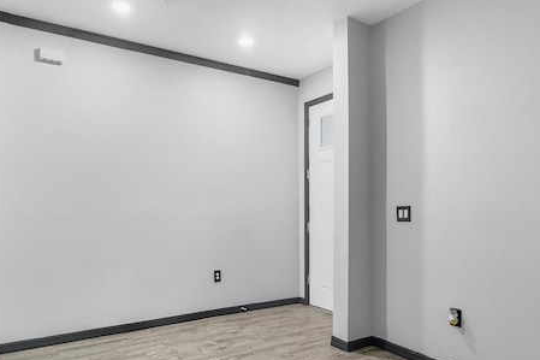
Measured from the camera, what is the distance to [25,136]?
10.5ft

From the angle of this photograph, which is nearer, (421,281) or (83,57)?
(421,281)

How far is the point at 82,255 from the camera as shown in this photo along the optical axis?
133 inches

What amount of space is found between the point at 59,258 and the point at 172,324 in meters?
1.23

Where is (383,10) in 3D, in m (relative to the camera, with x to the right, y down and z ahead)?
(0.88, -1.32, 3.24)

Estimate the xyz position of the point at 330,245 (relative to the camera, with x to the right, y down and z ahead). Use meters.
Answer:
(0.67, 0.74, 4.45)

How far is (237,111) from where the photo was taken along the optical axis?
443 cm

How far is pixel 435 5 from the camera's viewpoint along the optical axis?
9.85ft

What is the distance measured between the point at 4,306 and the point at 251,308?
237 centimetres

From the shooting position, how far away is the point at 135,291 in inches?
142

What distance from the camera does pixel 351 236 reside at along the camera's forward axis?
3246mm

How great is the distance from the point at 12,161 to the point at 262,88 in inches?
105

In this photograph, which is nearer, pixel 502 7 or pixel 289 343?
pixel 502 7

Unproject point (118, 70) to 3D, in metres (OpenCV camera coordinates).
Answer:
(-1.42, -1.01, 3.71)

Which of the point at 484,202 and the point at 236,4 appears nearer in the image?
the point at 484,202

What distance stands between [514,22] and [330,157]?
221 centimetres

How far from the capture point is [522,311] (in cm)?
236

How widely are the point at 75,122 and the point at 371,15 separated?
265cm

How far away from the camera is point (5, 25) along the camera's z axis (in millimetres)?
3189

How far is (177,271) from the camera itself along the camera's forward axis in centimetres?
387

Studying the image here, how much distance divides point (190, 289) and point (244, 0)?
268cm
